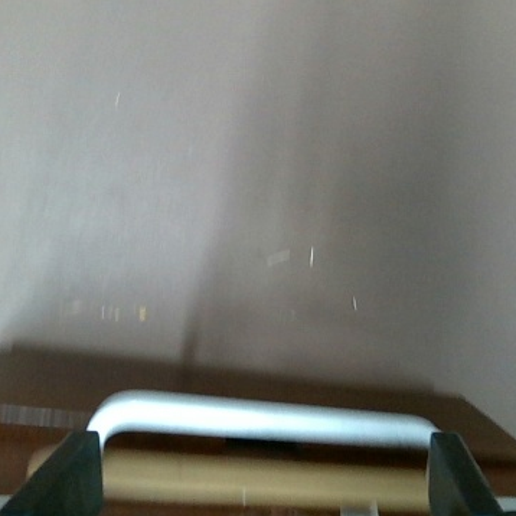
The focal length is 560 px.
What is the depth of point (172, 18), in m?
0.368
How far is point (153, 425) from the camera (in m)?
0.240
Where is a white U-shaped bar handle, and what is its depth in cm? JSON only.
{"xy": [134, 410], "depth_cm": 23.8}
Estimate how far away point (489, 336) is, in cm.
42.7
